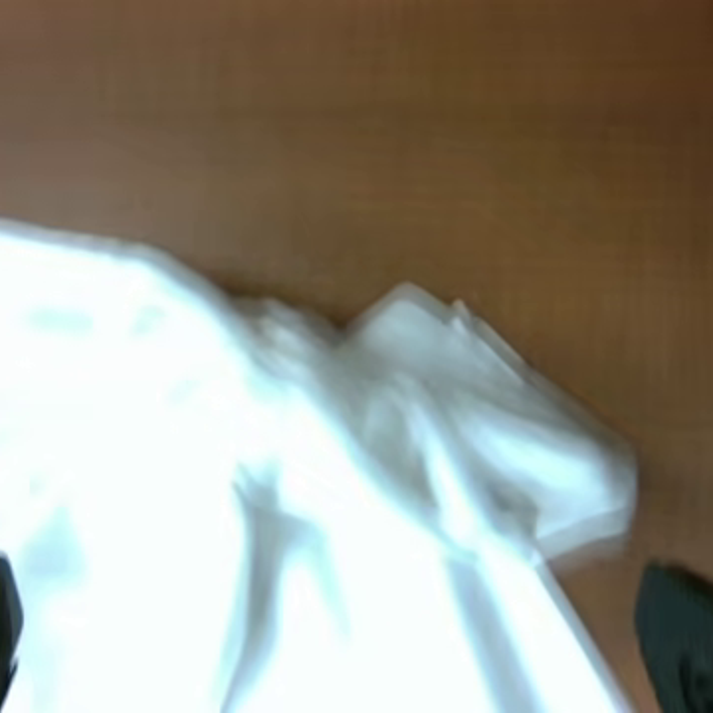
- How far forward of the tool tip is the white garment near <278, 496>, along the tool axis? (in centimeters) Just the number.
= 11.4
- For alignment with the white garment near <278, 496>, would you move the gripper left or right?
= left
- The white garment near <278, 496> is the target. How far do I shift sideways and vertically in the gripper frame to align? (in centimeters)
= 2.3 left / 6.9 down
